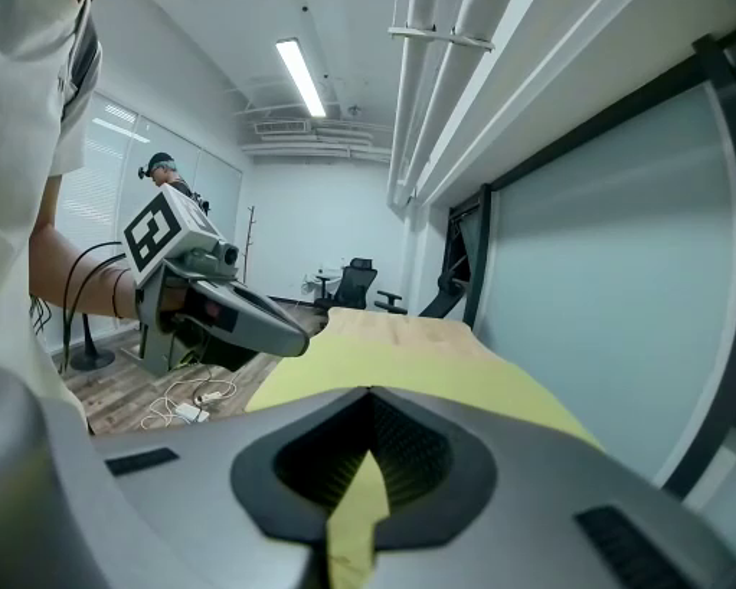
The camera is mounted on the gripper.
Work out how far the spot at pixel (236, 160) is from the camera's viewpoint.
264 centimetres.

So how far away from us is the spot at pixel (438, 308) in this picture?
151 centimetres.

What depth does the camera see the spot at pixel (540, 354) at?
86 centimetres.

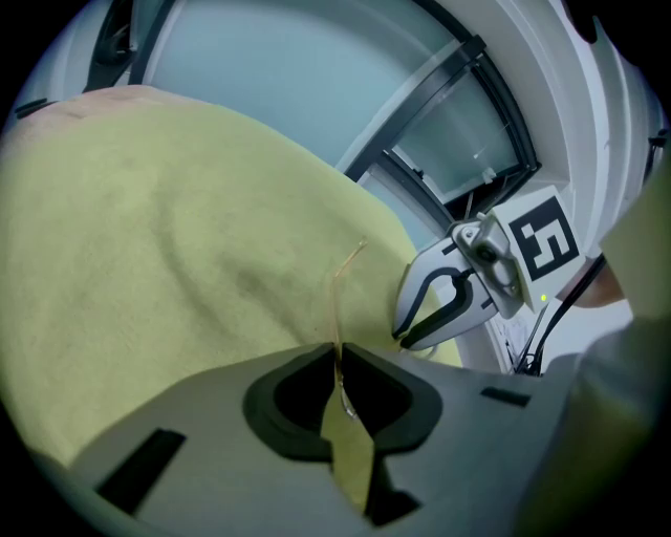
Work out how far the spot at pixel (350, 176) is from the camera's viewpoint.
74 centimetres.

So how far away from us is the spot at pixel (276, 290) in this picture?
11 centimetres.

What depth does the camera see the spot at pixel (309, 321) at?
11 centimetres.

